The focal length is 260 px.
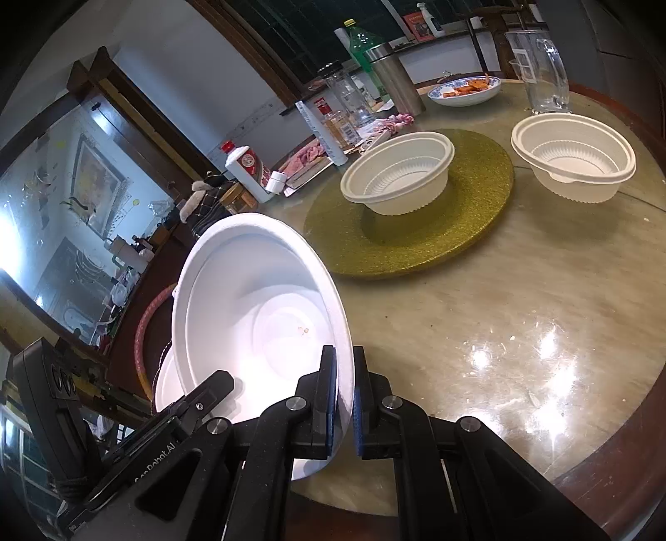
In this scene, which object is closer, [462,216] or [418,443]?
[418,443]

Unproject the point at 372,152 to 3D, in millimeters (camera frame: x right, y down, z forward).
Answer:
(45, -190, 326)

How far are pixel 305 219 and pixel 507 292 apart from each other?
337 millimetres

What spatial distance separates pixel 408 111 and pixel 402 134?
0.328 feet

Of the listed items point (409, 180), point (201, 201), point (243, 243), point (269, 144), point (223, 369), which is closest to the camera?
point (243, 243)

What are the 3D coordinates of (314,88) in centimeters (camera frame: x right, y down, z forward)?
(-16.5, -126.0, 126.1)

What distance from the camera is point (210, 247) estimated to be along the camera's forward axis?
149mm

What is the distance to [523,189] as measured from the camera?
9.36 inches

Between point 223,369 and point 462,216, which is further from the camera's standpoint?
point 462,216

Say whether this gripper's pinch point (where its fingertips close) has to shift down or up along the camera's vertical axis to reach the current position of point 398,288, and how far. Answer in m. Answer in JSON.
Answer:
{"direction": "up", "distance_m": 0.035}

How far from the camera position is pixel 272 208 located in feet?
1.94

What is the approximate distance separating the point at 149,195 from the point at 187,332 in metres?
1.72

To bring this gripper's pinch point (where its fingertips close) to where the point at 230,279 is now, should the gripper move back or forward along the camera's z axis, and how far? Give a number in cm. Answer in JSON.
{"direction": "forward", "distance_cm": 4.2}

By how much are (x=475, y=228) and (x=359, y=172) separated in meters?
0.17

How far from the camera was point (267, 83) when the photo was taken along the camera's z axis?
4.059ft

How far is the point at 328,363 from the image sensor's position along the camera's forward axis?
104mm

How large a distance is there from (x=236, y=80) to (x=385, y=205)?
181.2 centimetres

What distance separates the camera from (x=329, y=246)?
344mm

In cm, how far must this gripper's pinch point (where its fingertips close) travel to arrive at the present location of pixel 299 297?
5.5

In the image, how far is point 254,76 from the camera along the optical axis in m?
1.21

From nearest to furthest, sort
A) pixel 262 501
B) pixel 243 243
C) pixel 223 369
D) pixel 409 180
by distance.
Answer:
pixel 262 501, pixel 243 243, pixel 223 369, pixel 409 180

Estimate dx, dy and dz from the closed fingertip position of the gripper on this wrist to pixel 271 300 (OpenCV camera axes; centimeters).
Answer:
(-5.0, -2.7, 4.8)

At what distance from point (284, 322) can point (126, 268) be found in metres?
1.46

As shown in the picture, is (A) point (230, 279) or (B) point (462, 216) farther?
(B) point (462, 216)

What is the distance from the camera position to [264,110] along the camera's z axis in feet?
4.67

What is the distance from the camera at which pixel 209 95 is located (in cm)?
130.5

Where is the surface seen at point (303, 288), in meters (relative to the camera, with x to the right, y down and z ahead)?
(-0.023, 0.001, 0.162)
